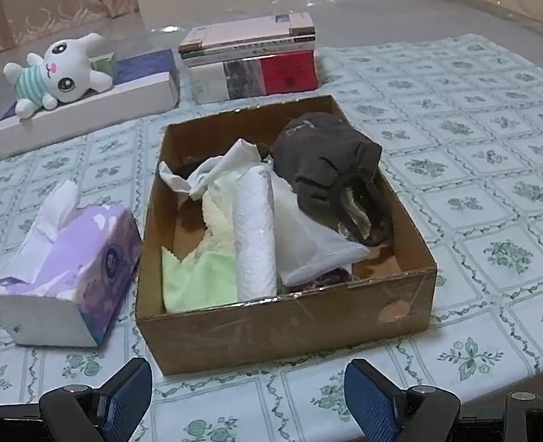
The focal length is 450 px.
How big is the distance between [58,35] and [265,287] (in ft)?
7.066

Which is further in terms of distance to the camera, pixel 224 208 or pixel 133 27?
pixel 133 27

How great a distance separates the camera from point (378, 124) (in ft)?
2.079

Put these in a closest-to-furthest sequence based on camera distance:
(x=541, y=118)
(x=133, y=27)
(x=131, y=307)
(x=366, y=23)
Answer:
(x=131, y=307) < (x=541, y=118) < (x=366, y=23) < (x=133, y=27)

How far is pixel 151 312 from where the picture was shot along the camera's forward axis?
32.9 centimetres

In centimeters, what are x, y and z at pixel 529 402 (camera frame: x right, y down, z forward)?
(5.4, 3.6, 7.8)

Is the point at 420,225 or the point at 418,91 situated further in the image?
the point at 418,91

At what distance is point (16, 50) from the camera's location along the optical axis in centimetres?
191.1

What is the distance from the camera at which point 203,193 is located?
0.454m

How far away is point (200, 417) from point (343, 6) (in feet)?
4.643

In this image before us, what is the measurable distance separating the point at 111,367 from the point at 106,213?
147mm

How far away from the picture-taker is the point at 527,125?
24.39 inches

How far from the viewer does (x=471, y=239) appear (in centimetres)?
42.2

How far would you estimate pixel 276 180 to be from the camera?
1.355ft

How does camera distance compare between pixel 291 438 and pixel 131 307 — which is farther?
pixel 131 307

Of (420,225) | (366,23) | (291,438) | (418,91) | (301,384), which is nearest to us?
(291,438)

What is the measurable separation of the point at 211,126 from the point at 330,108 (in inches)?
6.00

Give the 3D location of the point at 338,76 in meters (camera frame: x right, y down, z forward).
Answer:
(0.125, -0.269, 0.813)

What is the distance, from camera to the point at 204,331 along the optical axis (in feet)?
1.007

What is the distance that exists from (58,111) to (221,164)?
451mm

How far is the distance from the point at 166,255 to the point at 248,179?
103mm

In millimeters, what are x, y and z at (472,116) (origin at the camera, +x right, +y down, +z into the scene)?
(310, -165, 648)

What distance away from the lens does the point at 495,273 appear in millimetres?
382
